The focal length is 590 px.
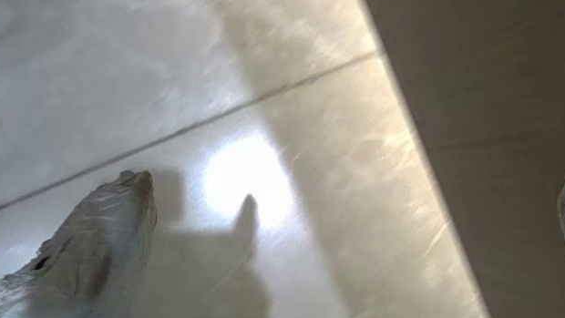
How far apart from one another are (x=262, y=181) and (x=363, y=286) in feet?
0.491

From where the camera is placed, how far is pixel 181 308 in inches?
22.60

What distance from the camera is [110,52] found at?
1.897 feet

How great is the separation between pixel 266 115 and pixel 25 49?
23.0cm

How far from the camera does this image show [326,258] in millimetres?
592

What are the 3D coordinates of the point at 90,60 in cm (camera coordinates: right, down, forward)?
(-17.9, -9.1, 57.6)

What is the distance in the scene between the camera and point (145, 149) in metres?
0.576

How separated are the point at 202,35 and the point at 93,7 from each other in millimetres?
103

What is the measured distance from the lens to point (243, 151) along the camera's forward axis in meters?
0.588

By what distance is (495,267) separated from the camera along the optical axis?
36.8cm

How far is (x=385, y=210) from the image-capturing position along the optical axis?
601 mm

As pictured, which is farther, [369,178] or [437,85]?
[369,178]

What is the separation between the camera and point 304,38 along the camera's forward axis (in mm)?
599

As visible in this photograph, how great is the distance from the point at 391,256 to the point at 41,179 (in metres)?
0.351

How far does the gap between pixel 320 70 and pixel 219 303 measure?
0.832ft

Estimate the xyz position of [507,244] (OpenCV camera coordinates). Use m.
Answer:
(0.134, 0.051, 0.342)

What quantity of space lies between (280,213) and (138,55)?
0.203 m

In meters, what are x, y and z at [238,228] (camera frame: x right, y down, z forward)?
(-0.044, 0.070, 0.584)

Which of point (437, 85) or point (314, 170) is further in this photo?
point (314, 170)

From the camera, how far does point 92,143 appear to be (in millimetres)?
573
